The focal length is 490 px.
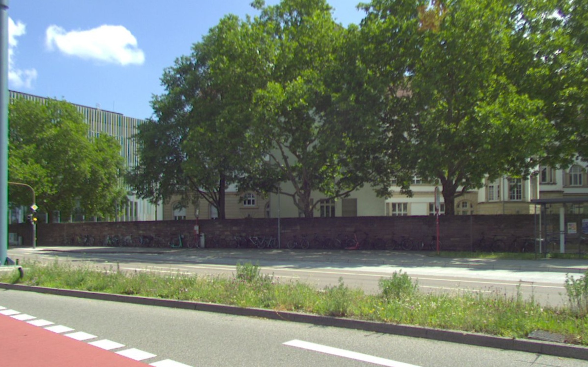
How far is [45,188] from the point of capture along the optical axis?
47866mm

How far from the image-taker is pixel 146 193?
124ft

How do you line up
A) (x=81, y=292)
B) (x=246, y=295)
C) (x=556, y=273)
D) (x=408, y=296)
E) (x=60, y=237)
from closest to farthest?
(x=408, y=296) → (x=246, y=295) → (x=81, y=292) → (x=556, y=273) → (x=60, y=237)

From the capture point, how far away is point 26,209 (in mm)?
53721

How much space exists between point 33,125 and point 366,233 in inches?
1586

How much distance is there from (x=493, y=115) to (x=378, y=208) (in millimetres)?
21048

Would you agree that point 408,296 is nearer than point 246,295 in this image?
Yes

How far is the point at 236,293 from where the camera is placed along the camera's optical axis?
26.9 feet

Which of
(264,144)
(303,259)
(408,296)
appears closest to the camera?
(408,296)

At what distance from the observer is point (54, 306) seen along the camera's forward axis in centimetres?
880

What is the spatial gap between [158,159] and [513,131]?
73.4ft

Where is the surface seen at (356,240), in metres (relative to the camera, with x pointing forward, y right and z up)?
(31.54, 4.07, -3.64)

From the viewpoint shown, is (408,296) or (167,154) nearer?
(408,296)

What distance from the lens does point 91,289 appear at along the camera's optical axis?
32.8ft

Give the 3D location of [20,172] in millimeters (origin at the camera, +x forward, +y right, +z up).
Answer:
(46490, -25965, 959)

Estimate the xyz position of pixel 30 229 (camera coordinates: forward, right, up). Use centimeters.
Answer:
(5288, -2867, -491)

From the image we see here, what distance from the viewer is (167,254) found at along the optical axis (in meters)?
33.9

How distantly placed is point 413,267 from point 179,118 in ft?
68.7

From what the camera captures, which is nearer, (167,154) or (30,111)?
(167,154)

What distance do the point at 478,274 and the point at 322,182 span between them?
23.8m

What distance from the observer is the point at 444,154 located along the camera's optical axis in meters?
26.1

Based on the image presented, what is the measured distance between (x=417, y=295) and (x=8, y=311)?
7081 millimetres

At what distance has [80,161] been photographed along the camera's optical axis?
51829mm
